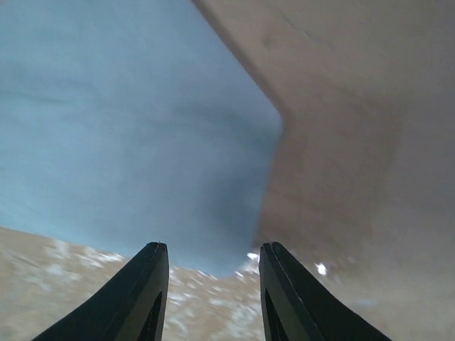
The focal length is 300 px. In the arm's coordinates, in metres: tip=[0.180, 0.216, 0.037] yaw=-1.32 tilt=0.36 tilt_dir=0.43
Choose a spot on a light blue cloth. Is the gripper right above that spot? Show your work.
Light blue cloth: pixel (123, 135)
Where the gripper would land: (220, 228)
Gap right in the picture ≈ -0.040 m
Gap up in the picture ≈ 0.039 m
Picture right, in the arm's axes = (cos(yaw), sin(yaw)) = (cos(-1.32), sin(-1.32)) = (0.248, -0.969)
Picture up, in the arm's axes = (-sin(yaw), cos(yaw)) = (0.969, 0.248)
Move = gap right · picture right + gap up · picture up = -0.040 · (0.248, -0.969) + 0.039 · (0.969, 0.248) = (0.028, 0.048) m
Goal = tip + move = (0.180, 0.216) + (0.028, 0.048) = (0.208, 0.264) m
Distance to move = √(0.028² + 0.048²) = 0.056 m
Lined up (within 0.02 m)? 0.056 ≥ 0.02, so no
